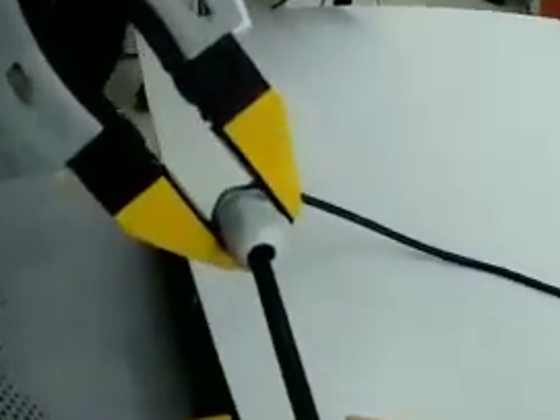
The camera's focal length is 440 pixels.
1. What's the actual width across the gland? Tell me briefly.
Around 20 millimeters, I'd say.
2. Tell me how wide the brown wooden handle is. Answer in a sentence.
I'd need a view that shows the brown wooden handle, and this one doesn't.
